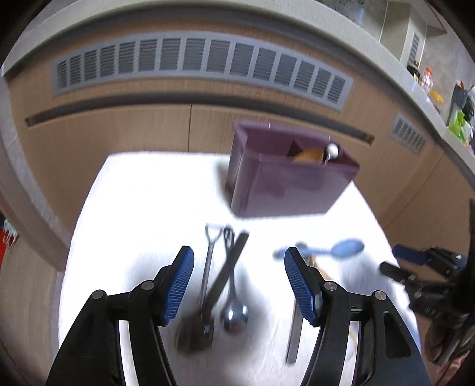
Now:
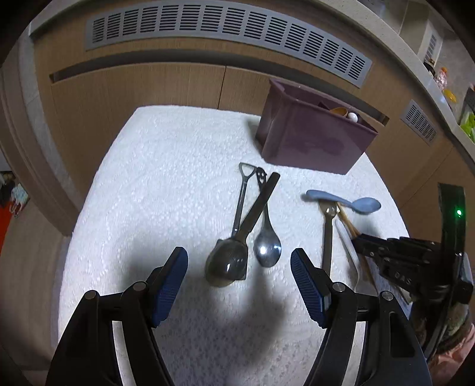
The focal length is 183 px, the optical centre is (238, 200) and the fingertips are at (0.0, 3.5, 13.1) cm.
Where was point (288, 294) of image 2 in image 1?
[256, 356]
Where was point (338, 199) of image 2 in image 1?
[314, 250]
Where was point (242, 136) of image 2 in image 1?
[211, 186]
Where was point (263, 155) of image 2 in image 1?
[232, 208]
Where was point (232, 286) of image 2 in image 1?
[200, 353]
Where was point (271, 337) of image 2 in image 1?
out of view
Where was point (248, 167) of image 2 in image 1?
[215, 228]
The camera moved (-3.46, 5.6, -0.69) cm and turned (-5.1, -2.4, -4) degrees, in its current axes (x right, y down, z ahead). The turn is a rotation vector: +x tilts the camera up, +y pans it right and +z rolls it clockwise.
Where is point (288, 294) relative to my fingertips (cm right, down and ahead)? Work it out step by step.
In image 1: (256, 356)
Lens distortion: too large to triangulate
Depth ≈ 15.3 cm
Right of the camera ≈ 4.8 cm
Down from the camera ≈ 8.9 cm
Offset = (right, down, depth) - fingertips = (4.8, 8.9, 15.3) - (0.0, 3.5, 13.1) = (4.8, 5.4, 2.2) cm
Between the fingers? no
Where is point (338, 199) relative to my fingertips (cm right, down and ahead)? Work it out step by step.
In image 1: (314, 250)
Lens distortion: too large to triangulate
Depth ≈ 23.4 cm
Right of the camera ≈ 14.4 cm
Down from the camera ≈ -0.1 cm
Offset = (right, down, depth) - fingertips = (14.4, -0.1, 23.4) - (0.0, 3.5, 13.1) = (14.4, -3.6, 10.3) cm
Between the fingers? no
